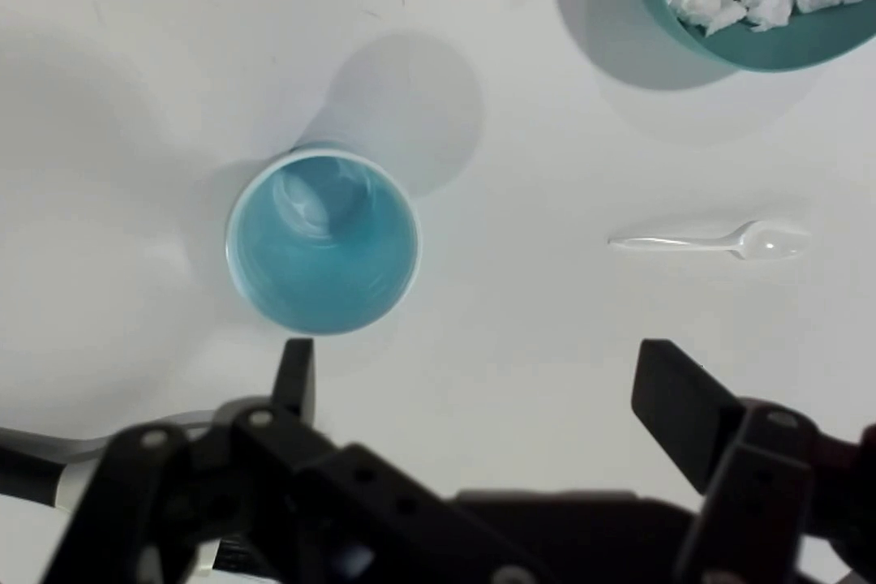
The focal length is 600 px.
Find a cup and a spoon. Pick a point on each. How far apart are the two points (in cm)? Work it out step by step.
Cup: pixel (322, 225), depth ≈ 40.7 cm
Spoon: pixel (766, 240), depth ≈ 44.1 cm
Gap across the image ≈ 32.6 cm
Depth gap = 44.1 - 40.7 = 3.4 cm
Straight-line distance = √(gap across the image² + depth gap²) = √(32.6² + 3.4²) = 32.8 cm
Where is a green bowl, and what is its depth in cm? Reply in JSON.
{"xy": [830, 31], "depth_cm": 34.7}
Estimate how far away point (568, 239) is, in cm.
42.7
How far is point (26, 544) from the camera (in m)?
0.491
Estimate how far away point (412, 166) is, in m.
0.396
